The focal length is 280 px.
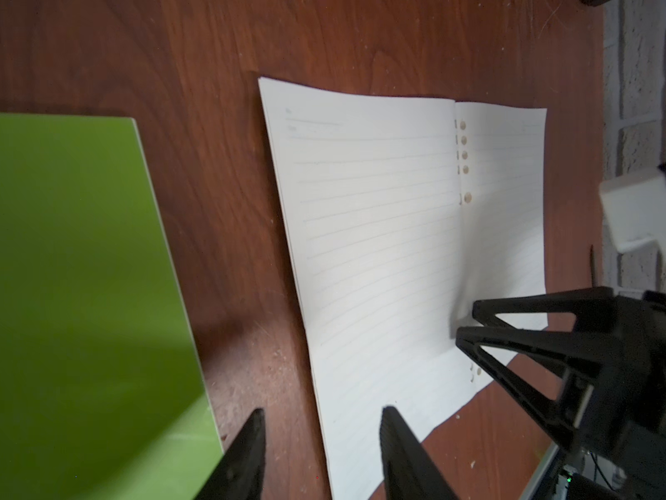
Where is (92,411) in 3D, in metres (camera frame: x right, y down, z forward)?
(-0.079, 0.050, 0.089)

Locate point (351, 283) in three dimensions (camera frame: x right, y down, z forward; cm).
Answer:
(1.0, 1.7, 15.2)

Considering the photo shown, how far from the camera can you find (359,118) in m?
0.152

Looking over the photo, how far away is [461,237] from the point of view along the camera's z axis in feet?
0.693

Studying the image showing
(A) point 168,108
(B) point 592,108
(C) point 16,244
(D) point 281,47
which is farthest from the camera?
(B) point 592,108

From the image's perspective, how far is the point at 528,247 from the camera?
28.1 centimetres

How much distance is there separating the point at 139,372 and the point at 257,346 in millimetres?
44

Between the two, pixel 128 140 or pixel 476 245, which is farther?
pixel 476 245

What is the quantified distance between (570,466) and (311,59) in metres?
0.505

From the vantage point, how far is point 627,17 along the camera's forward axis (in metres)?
0.422

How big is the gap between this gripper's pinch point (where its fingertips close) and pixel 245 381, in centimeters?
4.5

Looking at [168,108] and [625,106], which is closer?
[168,108]

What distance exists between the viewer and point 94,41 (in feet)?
0.291

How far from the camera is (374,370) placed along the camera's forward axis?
16.5 cm

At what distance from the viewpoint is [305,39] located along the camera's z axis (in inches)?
5.21

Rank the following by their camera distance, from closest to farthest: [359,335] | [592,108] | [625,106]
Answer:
[359,335]
[592,108]
[625,106]

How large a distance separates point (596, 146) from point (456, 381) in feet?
1.329

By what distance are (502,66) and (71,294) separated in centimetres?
31.5

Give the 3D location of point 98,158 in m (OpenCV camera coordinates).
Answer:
(-0.075, -0.027, 0.089)

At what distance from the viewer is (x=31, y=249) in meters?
0.080

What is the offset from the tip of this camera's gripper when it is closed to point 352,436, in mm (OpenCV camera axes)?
(13, 47, 63)

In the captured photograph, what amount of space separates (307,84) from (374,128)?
0.145ft

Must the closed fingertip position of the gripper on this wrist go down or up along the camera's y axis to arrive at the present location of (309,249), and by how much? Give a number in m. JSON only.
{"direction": "up", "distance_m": 0.052}

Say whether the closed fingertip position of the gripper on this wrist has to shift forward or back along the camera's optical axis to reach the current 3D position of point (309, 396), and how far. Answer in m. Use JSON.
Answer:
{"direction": "forward", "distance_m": 0.046}

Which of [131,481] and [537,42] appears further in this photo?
[537,42]

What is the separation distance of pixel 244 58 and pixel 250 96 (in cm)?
1.4

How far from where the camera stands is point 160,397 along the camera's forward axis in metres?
0.099
